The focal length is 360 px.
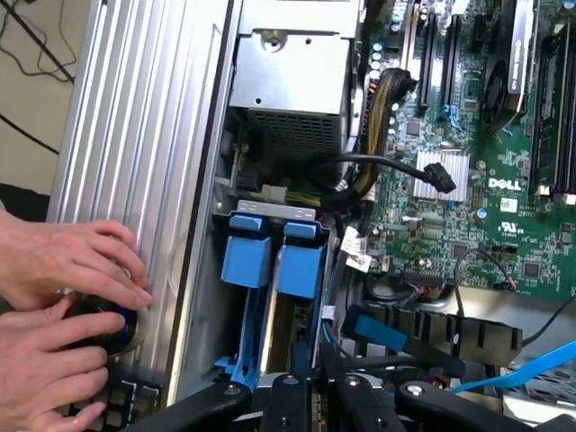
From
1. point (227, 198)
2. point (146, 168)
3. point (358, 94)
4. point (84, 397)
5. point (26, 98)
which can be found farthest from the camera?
point (26, 98)

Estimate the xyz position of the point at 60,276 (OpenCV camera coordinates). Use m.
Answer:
(-0.192, 0.048, 0.297)

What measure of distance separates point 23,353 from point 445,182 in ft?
1.160

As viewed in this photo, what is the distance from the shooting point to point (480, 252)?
12.18 inches

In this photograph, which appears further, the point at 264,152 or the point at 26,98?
the point at 26,98

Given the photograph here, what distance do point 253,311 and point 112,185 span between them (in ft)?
0.888

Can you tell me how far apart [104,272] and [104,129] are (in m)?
0.186

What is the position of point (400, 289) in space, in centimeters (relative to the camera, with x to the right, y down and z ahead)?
(10.4, 6.4, 32.6)

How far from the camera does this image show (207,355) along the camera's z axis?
236 millimetres

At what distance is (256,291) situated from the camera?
8.76 inches

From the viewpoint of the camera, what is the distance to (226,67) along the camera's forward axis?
20.1 cm

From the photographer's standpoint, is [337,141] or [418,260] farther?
[418,260]

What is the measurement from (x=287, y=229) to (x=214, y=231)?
48 mm

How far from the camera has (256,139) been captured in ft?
0.770

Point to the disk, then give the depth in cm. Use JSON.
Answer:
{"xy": [302, 270], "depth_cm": 19.5}

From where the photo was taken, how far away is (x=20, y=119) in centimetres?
145.1

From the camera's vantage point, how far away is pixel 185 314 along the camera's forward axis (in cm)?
18.8

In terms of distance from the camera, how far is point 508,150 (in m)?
0.316
